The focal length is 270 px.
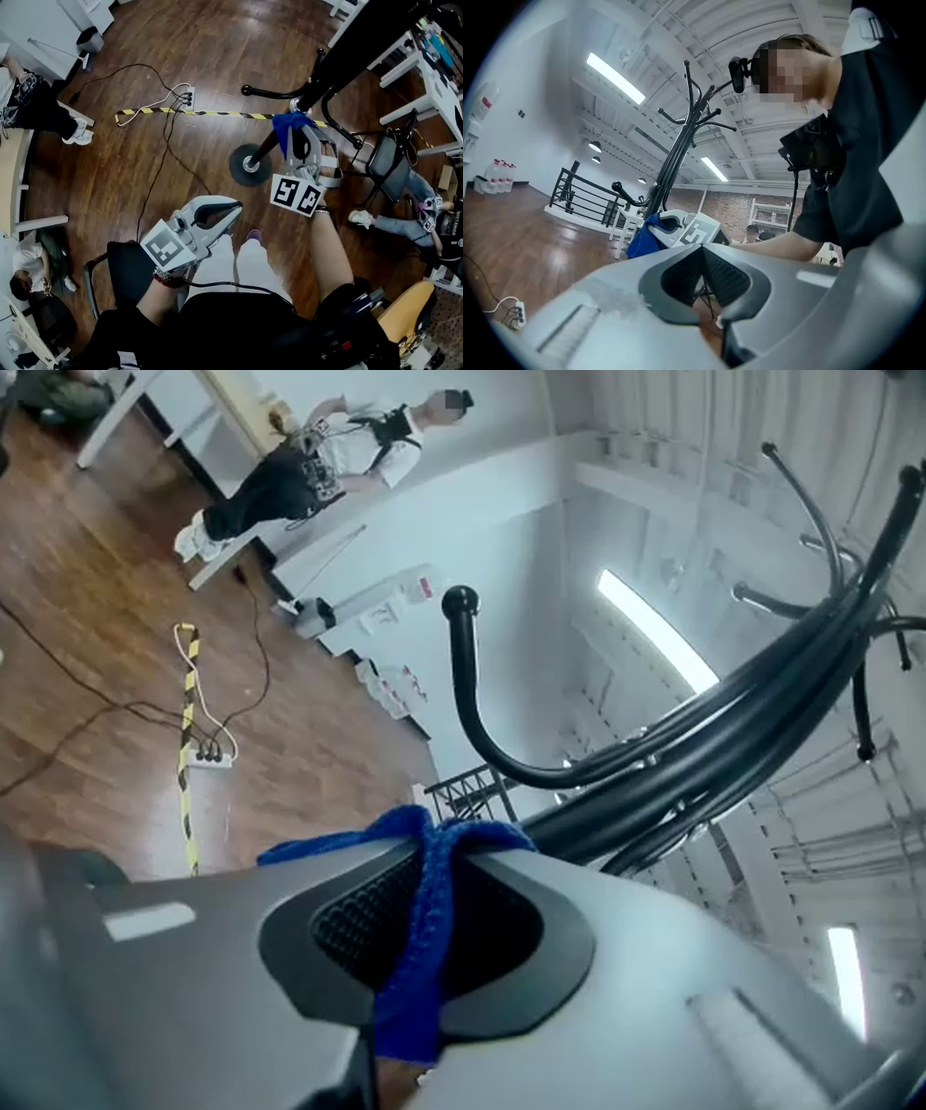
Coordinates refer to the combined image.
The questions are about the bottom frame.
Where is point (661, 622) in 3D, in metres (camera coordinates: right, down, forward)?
(1.329, -0.733, 1.447)

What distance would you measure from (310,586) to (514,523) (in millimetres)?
1916

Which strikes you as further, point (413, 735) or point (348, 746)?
point (413, 735)

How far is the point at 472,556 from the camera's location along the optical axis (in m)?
2.158

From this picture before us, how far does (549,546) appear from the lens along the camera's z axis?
2240mm

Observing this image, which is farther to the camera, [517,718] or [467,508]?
[517,718]

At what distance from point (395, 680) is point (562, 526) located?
2.480 m

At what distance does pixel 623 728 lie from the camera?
12.827ft

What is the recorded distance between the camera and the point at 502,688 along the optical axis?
4.092 m

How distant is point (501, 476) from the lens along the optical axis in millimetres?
1446

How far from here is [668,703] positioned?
7.904ft

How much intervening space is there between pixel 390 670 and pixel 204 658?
2.149 meters

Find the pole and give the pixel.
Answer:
(716,754)

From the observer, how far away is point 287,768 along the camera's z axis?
126.1 centimetres

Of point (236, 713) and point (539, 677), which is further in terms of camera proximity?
point (539, 677)

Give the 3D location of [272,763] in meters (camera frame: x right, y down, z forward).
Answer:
(-0.961, 0.140, 1.167)

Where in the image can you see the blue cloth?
[428,923]

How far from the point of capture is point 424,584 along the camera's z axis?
6.780 ft

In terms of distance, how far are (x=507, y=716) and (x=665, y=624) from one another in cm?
349.5
